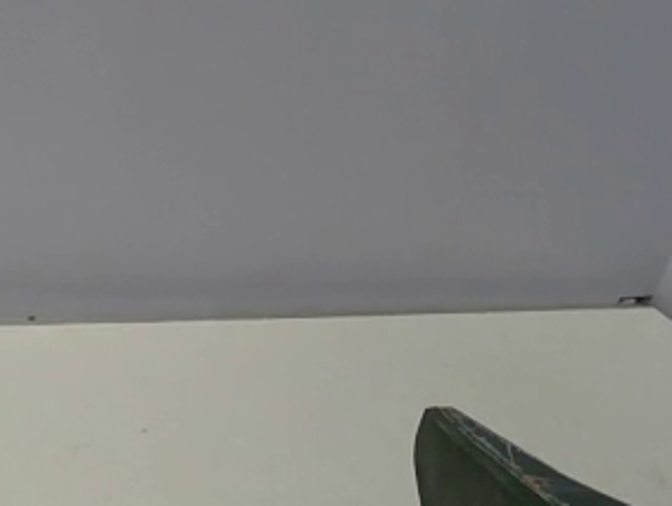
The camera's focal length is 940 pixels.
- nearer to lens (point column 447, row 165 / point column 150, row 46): point column 150, row 46
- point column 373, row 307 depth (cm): 94.1
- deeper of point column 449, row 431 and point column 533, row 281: point column 533, row 281
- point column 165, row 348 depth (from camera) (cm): 74.6
